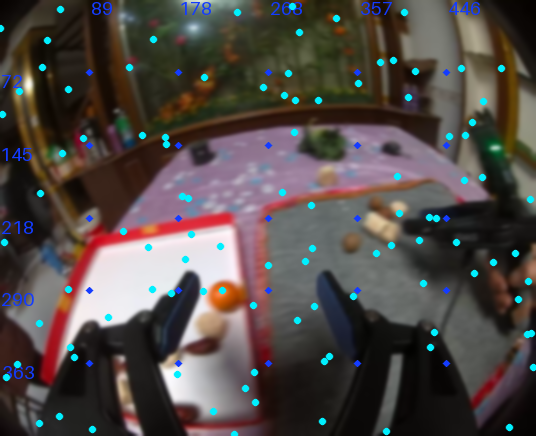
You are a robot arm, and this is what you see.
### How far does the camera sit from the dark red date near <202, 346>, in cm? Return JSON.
{"result_cm": 15.5}

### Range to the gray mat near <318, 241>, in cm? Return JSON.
{"result_cm": 25.3}

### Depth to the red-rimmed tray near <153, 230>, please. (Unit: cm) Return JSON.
{"result_cm": 29.3}

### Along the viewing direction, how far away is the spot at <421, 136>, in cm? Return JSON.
{"result_cm": 113.9}

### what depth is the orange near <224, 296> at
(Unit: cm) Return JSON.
{"result_cm": 18.2}

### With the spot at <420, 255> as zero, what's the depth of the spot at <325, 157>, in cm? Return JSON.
{"result_cm": 25.4}

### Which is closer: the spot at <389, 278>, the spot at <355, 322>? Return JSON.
{"result": "spot at <355, 322>"}

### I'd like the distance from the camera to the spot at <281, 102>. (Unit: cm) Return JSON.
{"result_cm": 124.9}

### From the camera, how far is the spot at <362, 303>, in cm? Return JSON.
{"result_cm": 17.5}

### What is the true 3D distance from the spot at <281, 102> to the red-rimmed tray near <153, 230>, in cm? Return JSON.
{"result_cm": 129.9}

